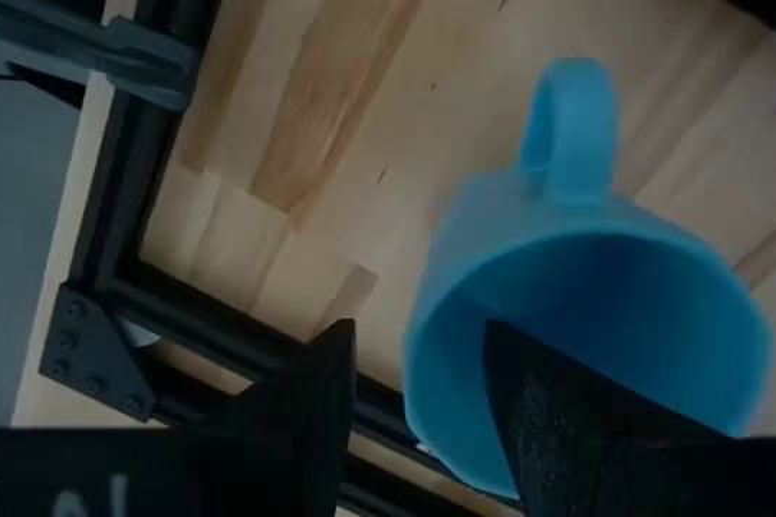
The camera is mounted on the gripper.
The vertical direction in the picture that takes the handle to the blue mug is down.
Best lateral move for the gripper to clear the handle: left.
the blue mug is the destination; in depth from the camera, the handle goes farther
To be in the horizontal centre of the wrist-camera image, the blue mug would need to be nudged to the left.
